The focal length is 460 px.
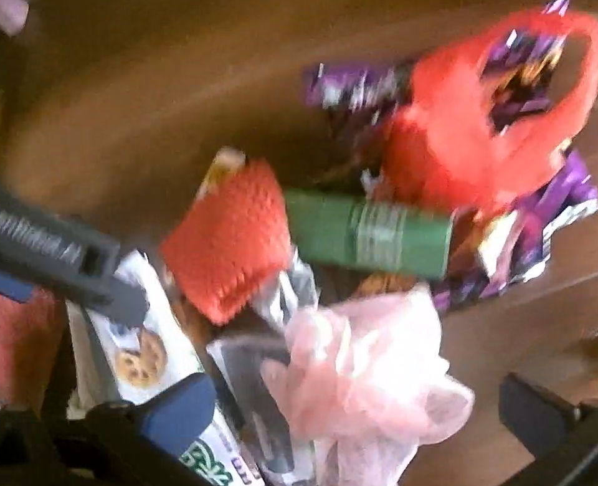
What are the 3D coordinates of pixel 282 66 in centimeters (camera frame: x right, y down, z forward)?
(-2.0, -17.3, 43.7)

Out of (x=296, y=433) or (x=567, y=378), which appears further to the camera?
(x=567, y=378)

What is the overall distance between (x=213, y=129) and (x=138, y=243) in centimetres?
12.8

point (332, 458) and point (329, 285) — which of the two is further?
point (329, 285)

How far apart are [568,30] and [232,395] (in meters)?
0.303

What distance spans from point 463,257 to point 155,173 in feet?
0.979

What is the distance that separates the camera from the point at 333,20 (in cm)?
44.1

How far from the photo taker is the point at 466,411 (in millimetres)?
231

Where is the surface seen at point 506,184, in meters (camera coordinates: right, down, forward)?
(0.123, -0.037, 0.259)

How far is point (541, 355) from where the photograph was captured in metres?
0.309

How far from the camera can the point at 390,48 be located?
41.4cm

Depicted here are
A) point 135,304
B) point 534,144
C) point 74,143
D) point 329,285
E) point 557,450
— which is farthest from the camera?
point 74,143

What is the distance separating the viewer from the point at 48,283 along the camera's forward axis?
0.146 m

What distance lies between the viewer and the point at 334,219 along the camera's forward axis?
0.318 m

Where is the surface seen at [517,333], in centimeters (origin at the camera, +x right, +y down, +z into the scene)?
(16.3, 6.7, 31.8)

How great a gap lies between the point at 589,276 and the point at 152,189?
397 mm

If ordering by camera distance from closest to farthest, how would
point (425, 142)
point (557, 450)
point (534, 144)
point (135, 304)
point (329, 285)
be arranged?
point (557, 450) < point (135, 304) < point (534, 144) < point (425, 142) < point (329, 285)

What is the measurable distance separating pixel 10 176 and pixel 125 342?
0.378 m

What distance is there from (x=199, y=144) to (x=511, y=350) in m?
0.330

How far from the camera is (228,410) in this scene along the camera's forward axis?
27.3 cm

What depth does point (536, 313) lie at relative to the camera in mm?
318

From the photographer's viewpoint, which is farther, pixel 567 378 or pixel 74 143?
pixel 74 143

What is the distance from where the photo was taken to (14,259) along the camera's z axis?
131 mm
